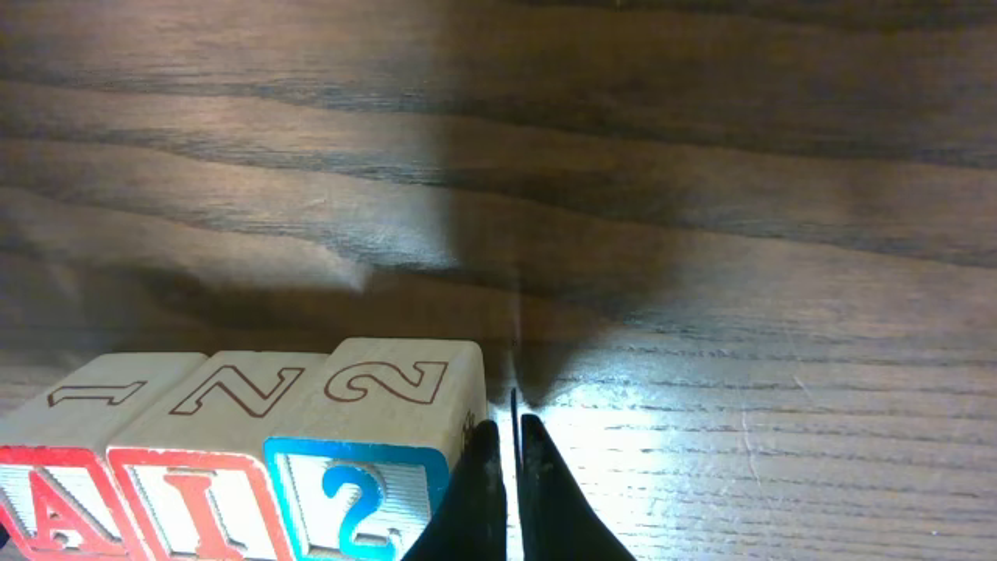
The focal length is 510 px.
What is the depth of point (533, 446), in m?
0.080
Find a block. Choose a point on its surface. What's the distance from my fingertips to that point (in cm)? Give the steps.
Where the fingertips would meet: pixel (492, 464), depth ≈ 9.5 cm
Block: pixel (354, 415), depth ≈ 8.1 cm
Forward = object depth - fingertip depth = 8.1 - 9.5 = -1.4 cm
Right of the fingertips ≈ -2.2 cm
Down from the fingertips ≈ -1.3 cm
Total distance = √(forward² + right² + down²) = √((-1.4)² + (-2.2)² + (-1.3)²) = 2.9 cm
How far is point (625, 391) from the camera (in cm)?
9.8
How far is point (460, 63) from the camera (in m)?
0.079
